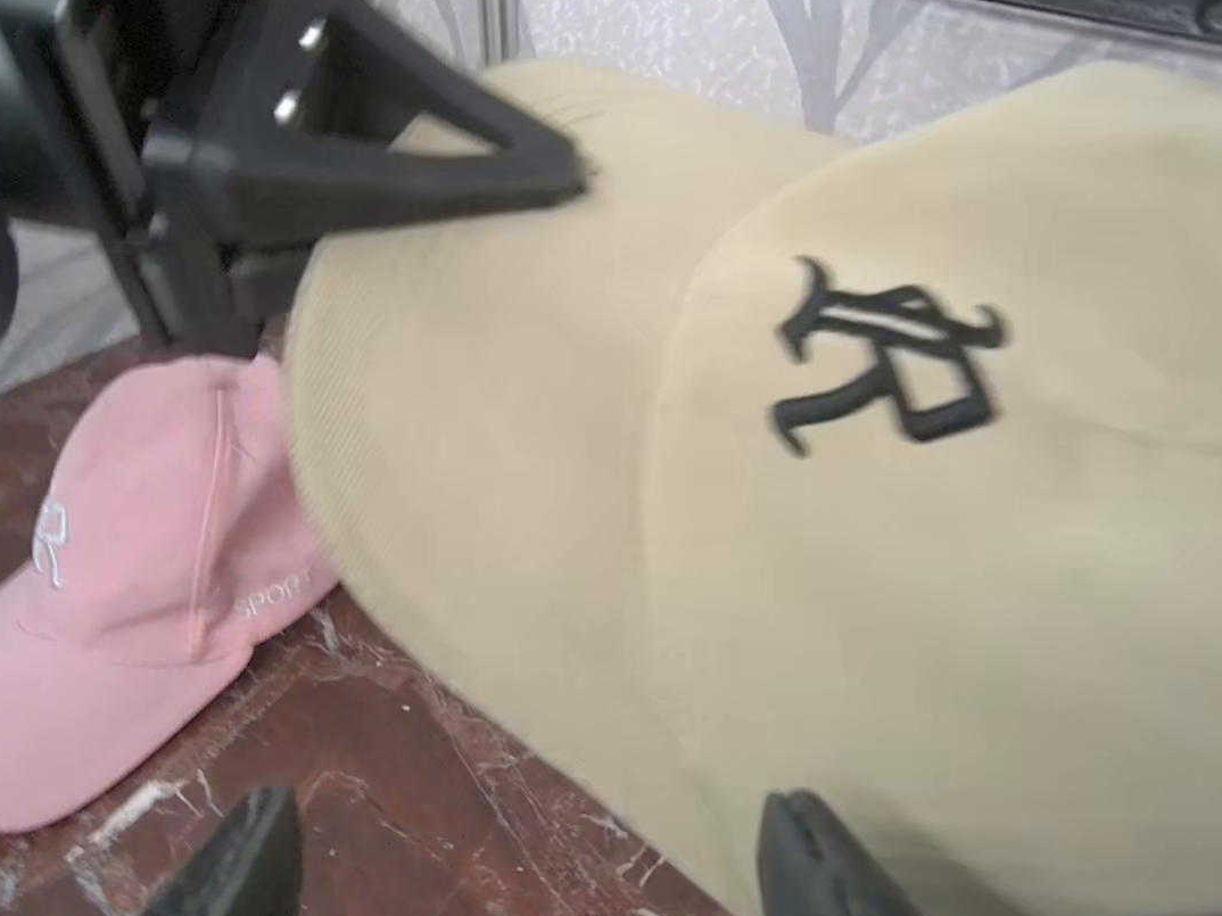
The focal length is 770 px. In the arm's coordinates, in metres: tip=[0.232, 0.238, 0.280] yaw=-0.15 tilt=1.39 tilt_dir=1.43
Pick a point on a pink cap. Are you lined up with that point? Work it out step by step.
Pink cap: at (117, 617)
Going straight down, the gripper lands: below the picture
Error right in the picture ≈ -0.214 m
Error up in the picture ≈ 0.192 m
Picture right, in the arm's axes = (cos(yaw), sin(yaw)) = (cos(-0.15), sin(-0.15)) = (0.989, -0.149)
Picture up, in the arm's axes = (-sin(yaw), cos(yaw)) = (0.149, 0.989)
Move = error right × picture right + error up × picture up = -0.214 × (0.989, -0.149) + 0.192 × (0.149, 0.989) = (-0.183, 0.222) m
New position = tip + move = (0.232, 0.238) + (-0.183, 0.222) = (0.049, 0.460) m
Distance to move = √((-0.183)² + 0.222²) = 0.288 m
Lined up (within 0.02 m)? 0.288 ≥ 0.02, so no
